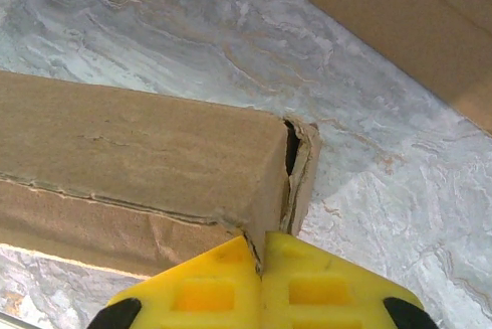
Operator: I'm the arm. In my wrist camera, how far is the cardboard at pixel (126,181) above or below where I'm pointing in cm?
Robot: up: 2.1
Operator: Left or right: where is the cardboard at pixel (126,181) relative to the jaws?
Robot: left
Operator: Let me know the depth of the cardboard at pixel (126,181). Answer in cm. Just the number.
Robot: 8.6
